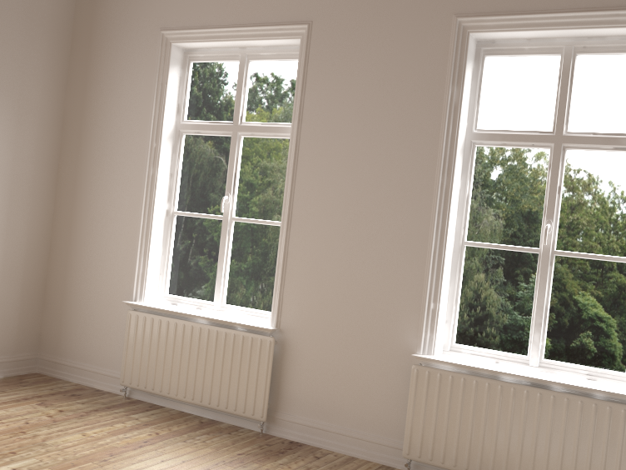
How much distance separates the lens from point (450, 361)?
4.07 meters

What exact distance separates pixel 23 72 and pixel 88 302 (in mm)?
1722

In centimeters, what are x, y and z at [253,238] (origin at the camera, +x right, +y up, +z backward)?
(-41, -3, -504)

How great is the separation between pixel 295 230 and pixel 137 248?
128cm

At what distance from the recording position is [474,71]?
4322mm

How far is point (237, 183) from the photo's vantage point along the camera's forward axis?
513 centimetres

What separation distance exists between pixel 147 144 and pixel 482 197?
240 centimetres

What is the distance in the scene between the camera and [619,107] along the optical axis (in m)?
3.96

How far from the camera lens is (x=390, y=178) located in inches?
171

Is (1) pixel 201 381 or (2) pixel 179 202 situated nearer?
(1) pixel 201 381

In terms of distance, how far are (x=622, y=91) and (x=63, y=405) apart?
3.88m

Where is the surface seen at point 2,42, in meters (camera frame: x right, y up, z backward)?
(-2.16, 1.33, -5.14)

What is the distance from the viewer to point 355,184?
4462mm

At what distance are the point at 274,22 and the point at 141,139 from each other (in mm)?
1294

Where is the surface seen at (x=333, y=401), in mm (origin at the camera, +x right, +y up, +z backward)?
(123, -1005, -4465)

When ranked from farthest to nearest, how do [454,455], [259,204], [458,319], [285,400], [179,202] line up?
1. [179,202]
2. [259,204]
3. [285,400]
4. [458,319]
5. [454,455]

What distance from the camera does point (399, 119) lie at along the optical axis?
4348mm

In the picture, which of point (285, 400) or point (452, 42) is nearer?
point (452, 42)

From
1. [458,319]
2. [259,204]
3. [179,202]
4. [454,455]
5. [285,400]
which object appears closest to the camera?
[454,455]

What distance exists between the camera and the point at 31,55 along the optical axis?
5362 mm

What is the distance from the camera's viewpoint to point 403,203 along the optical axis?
14.1 feet

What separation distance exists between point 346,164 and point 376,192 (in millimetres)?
266

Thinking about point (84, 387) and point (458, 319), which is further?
point (84, 387)
